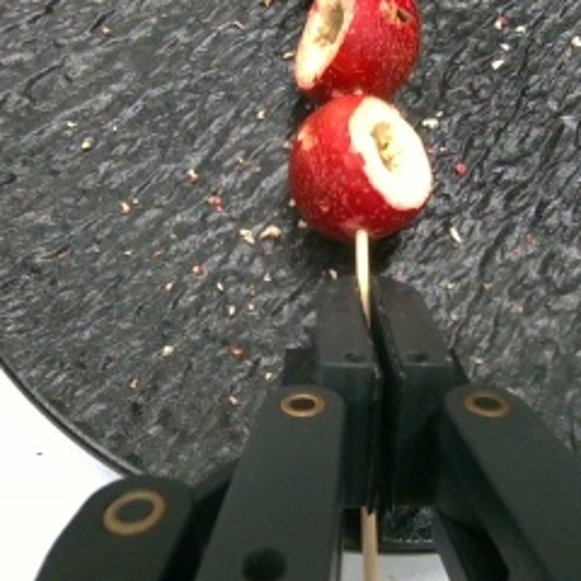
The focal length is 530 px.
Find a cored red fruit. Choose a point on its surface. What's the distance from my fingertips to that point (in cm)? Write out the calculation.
Where the fingertips would meet: at (355, 325), depth ~ 11.4 cm
Cored red fruit: at (357, 163), depth ~ 8.7 cm
Forward = object depth - fingertip depth = 8.7 - 11.4 = -2.7 cm
Right of the fingertips ~ -0.2 cm
Down from the fingertips ~ -2.9 cm
Distance = sqrt(forward**2 + right**2 + down**2) = sqrt((-2.7)**2 + (-0.2)**2 + (-2.9)**2) = 4.0 cm
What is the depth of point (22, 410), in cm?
11.7
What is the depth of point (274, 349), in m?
0.11
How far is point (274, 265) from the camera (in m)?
0.12
